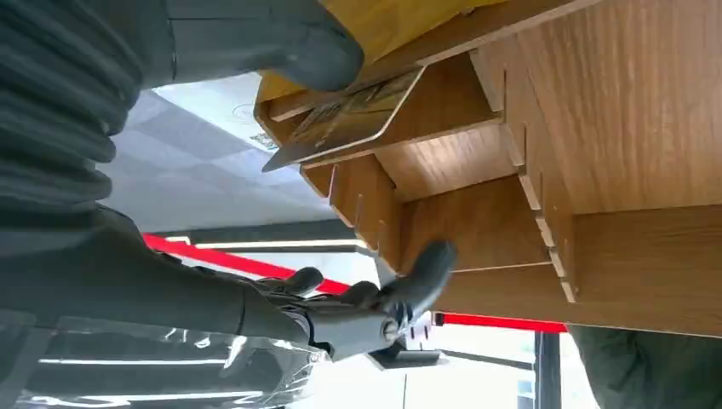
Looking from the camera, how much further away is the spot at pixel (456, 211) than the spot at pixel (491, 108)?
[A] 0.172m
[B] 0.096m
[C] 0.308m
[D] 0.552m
B

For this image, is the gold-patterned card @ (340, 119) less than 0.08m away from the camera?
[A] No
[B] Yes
A

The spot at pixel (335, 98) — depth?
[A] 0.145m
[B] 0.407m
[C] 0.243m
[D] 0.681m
A

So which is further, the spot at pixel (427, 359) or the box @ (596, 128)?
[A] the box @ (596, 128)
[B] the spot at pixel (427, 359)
B

